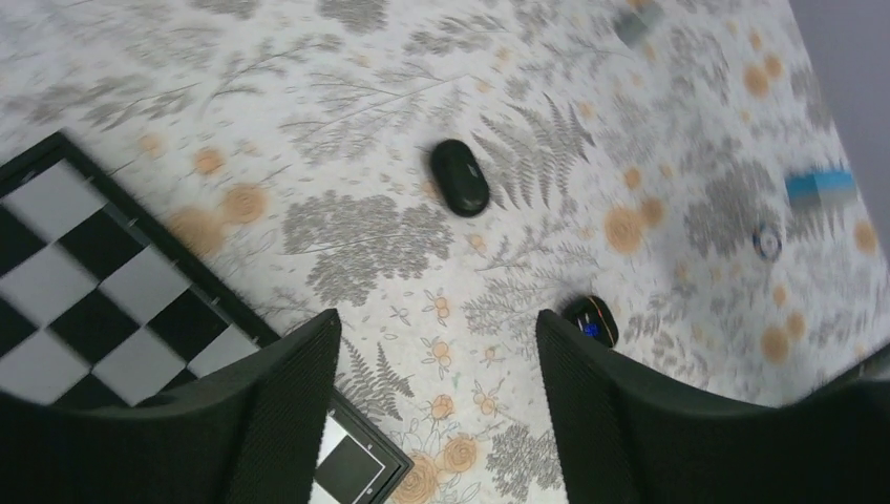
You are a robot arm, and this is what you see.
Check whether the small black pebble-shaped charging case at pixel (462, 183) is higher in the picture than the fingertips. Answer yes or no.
yes
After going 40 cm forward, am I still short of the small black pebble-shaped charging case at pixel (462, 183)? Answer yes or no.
no
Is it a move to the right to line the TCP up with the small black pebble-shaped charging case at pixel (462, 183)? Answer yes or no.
yes
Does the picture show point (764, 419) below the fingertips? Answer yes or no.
yes
